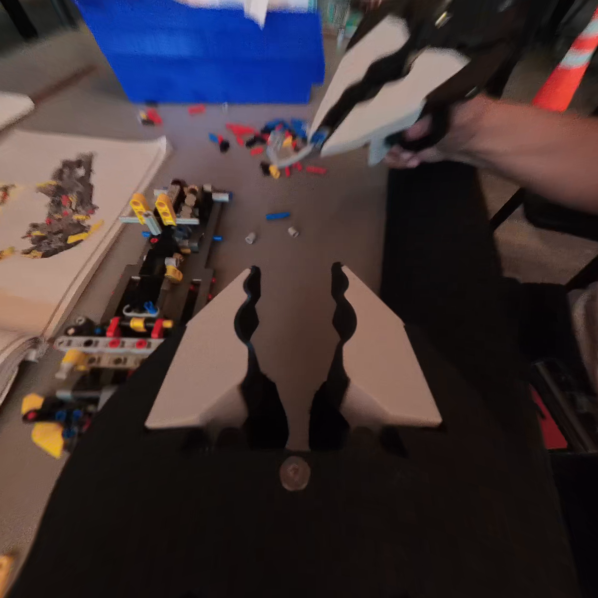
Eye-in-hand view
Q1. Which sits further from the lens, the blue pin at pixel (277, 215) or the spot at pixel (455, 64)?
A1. the blue pin at pixel (277, 215)

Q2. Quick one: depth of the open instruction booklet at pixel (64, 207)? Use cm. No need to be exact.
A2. roughly 25 cm

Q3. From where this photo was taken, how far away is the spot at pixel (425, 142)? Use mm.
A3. roughly 185 mm

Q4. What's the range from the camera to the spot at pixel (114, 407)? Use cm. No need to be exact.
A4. roughly 7 cm

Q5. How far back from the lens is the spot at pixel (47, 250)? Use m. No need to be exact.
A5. roughly 0.22 m

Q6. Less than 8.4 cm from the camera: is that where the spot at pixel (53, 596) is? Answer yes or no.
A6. yes

